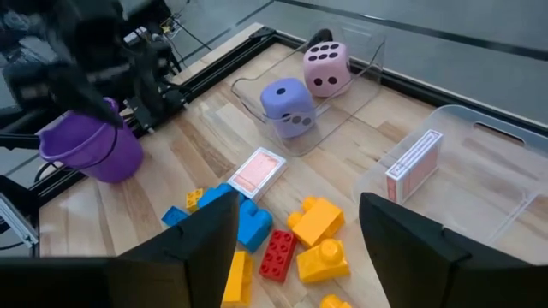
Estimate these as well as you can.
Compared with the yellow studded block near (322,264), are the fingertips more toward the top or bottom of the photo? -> top
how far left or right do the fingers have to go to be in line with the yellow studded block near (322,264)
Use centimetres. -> 5 cm right
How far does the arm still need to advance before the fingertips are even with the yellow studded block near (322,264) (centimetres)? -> ~17 cm
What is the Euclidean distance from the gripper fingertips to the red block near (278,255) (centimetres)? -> ~29 cm
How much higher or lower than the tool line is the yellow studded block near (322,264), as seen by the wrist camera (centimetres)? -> 19 cm down
